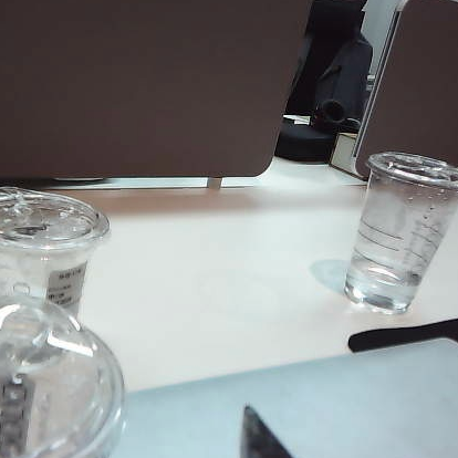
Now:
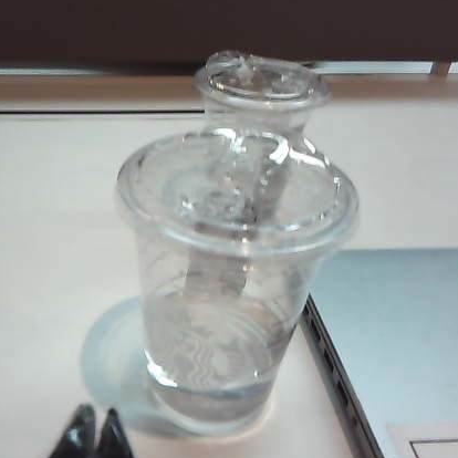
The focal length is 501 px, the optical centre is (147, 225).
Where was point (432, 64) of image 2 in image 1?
[207, 179]
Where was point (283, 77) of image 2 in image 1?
[62, 215]
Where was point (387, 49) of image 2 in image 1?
[169, 167]
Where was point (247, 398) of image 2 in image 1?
out of view
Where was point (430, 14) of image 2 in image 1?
[200, 139]
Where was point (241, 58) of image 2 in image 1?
[19, 193]
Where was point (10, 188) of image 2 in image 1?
out of view
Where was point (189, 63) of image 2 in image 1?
out of view
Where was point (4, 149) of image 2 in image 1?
out of view
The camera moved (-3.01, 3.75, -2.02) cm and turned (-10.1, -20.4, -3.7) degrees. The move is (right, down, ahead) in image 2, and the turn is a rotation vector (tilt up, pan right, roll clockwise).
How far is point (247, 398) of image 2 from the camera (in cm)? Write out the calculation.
In image 1: out of view, so can't triangulate
Depth ≈ 23.0 cm
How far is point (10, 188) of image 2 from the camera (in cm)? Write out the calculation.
In image 1: out of view, so can't triangulate
Depth ≈ 44.7 cm
